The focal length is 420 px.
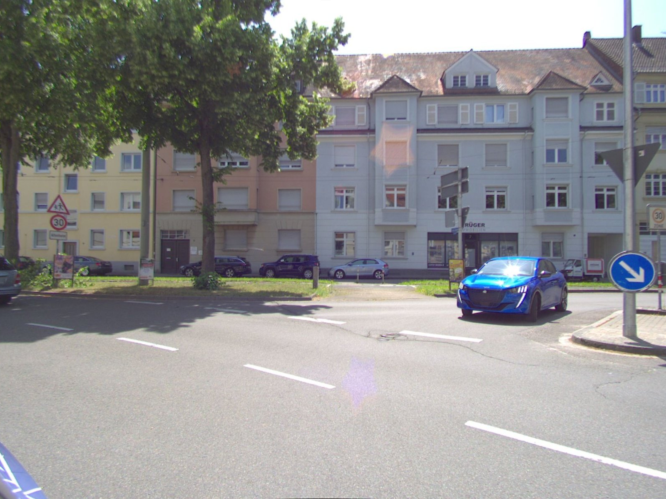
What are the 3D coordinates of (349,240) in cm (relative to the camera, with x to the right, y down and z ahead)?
(150, -82, 3840)

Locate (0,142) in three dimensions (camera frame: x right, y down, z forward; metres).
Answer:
(-14.28, -4.45, 17.65)

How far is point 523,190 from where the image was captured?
31.0m

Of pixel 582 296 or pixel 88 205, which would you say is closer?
pixel 582 296

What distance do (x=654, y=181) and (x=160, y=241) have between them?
37628mm

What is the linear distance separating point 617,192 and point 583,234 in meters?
3.91

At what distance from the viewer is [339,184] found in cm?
3200

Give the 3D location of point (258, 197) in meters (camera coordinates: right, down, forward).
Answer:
(-5.82, -3.95, 32.31)

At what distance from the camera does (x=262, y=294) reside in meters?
12.8

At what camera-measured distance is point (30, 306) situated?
36.3ft

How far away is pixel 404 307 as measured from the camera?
36.1 ft

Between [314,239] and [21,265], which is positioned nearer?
[21,265]

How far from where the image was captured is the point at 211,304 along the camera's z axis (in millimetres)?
11496

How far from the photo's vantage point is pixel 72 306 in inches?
435

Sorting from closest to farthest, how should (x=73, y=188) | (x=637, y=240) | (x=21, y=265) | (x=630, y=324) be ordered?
(x=630, y=324), (x=21, y=265), (x=637, y=240), (x=73, y=188)

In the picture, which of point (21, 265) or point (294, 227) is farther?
point (294, 227)

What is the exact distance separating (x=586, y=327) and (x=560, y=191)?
30053 millimetres

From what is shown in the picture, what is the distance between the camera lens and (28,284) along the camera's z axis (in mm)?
10808

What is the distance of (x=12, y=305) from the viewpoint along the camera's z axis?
11.1 meters

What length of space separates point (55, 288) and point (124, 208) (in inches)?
803

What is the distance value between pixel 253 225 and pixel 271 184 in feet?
11.1

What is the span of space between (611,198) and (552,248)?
705 centimetres

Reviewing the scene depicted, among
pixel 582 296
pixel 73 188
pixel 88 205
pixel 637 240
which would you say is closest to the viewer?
pixel 582 296
